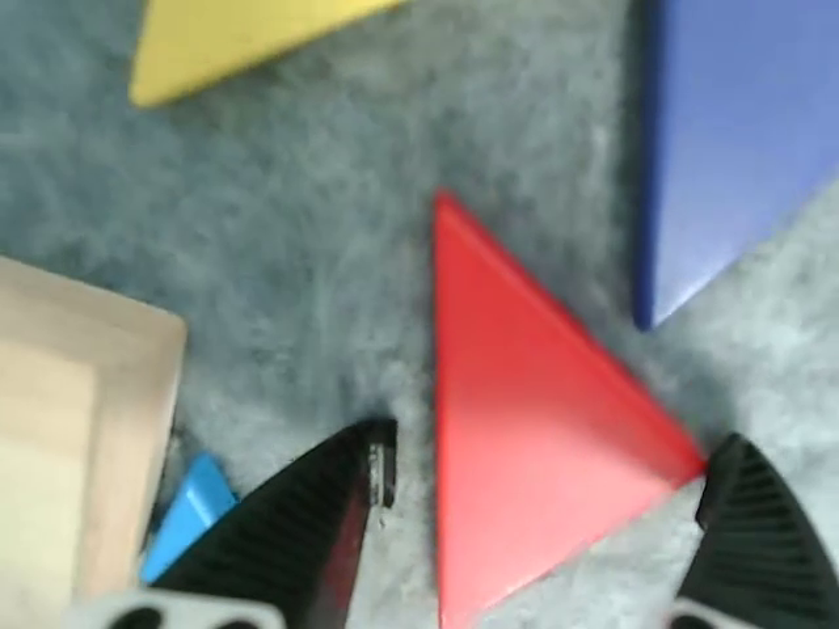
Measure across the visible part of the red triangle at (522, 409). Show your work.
Real span ≈ 4.0 cm
Edges: (437, 410), (662, 408)
Span in the image = √((662 − 437)² + (410 − 408)²) = 225 px
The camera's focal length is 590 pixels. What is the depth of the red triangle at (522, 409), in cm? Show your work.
Depth = focal length × real span ÷ span in the image = 590 × 4.0 ÷ 225 = 10.5 cm
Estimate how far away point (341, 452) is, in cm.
10.3
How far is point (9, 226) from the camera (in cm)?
9.9
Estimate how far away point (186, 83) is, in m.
0.080
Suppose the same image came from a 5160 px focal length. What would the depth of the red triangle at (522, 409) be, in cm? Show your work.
Depth = focal length × real span ÷ span in the image = 5160 × 4.0 ÷ 225 = 91.7 cm
